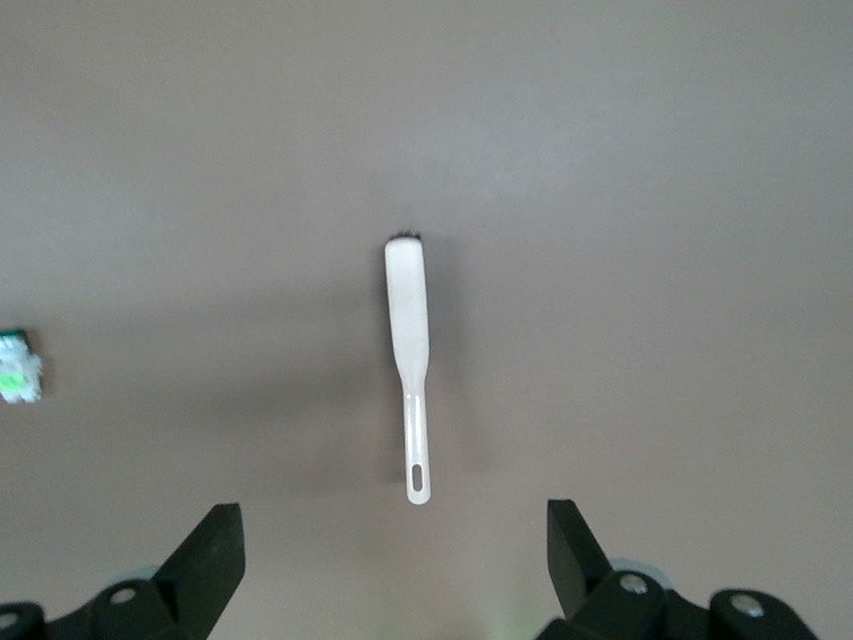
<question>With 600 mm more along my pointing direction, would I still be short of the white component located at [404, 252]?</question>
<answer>No</answer>
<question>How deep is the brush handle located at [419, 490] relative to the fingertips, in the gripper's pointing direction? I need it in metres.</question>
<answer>Approx. 0.407 m.</answer>
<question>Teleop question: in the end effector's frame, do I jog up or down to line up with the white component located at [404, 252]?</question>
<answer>Up.</answer>
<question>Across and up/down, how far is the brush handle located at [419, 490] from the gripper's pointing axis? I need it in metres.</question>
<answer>0.003 m right, then 0.180 m down.</answer>
